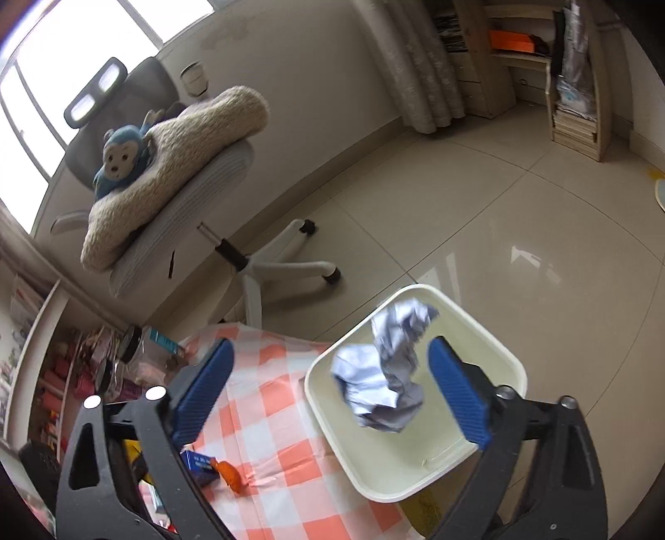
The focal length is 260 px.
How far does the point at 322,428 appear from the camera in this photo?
0.275 metres

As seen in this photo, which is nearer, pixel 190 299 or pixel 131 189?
pixel 131 189

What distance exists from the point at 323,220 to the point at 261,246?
0.348 metres

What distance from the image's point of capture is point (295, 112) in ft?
3.308

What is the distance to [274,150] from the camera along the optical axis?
3.553ft

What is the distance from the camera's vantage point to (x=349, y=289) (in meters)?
0.757

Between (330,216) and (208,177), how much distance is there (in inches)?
26.14

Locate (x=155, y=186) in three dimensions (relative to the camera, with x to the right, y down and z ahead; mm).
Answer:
(-334, -161, 378)

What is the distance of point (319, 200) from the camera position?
1.171 metres

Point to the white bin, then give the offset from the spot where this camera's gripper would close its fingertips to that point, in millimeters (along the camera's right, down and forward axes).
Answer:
(491, 345), offset (175, 46, 108)

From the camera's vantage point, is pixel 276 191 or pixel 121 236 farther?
pixel 276 191

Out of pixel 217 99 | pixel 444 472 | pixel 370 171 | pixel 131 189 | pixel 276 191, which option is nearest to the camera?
pixel 444 472

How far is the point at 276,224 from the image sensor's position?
1241 mm

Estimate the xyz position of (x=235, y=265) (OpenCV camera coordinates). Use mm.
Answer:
(-317, -19, 800)

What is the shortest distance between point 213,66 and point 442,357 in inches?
49.40

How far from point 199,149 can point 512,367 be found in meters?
0.583

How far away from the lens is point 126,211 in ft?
1.221

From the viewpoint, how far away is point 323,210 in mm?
1099
